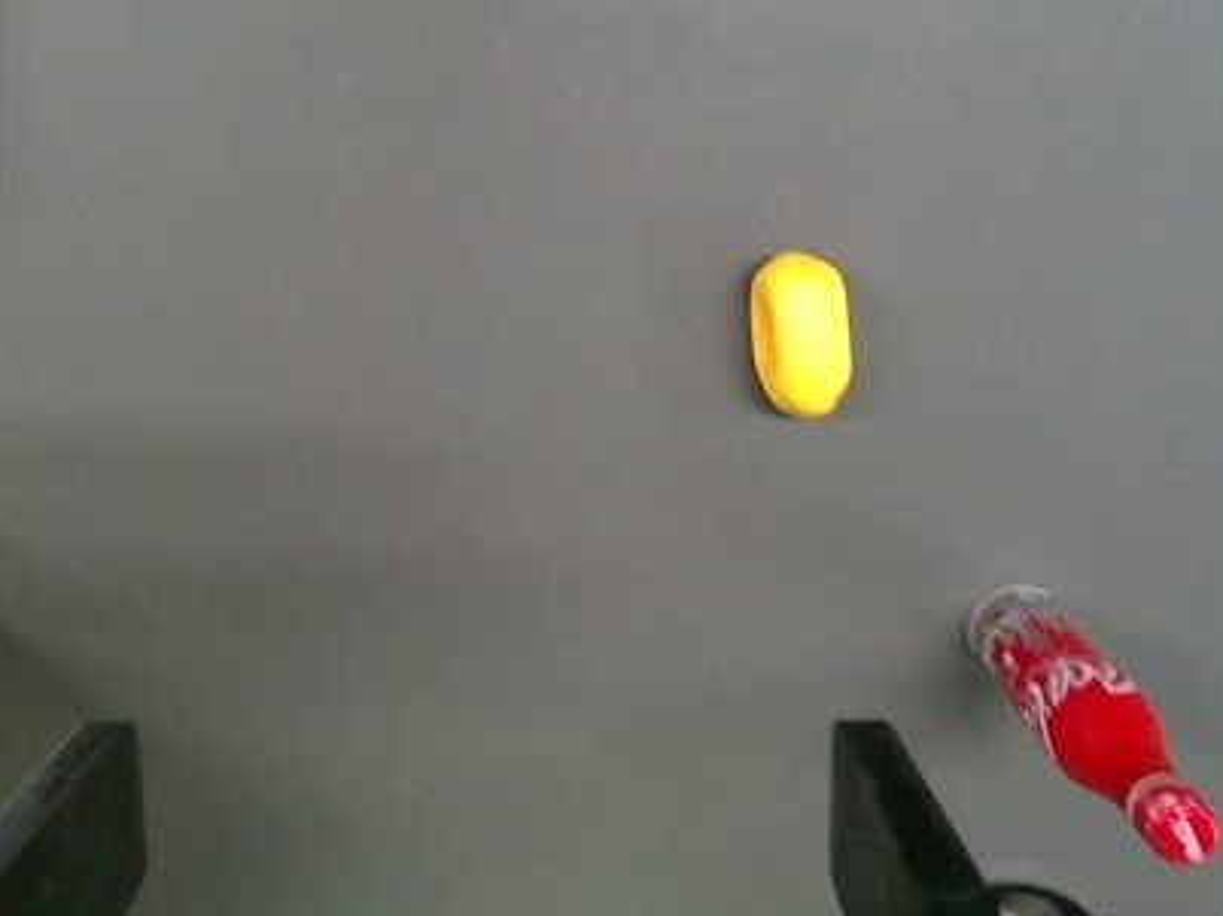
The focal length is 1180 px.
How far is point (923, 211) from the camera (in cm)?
59.2
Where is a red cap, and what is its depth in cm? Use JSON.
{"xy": [1172, 814], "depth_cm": 46.0}
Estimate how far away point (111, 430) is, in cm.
61.8
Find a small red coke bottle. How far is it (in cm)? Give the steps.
Position in the image: (1084, 707)
Edge pixels: (1058, 760), (1141, 694)
Span in pixels = sqrt((1141 - 1058)^2 + (760 - 694)^2) = 106 px
Physical span: about 4.8 cm
Depth = focal length * physical span / span in pixels = 1180 * 4.8 / 106 = 53.4 cm
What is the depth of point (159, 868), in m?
0.671
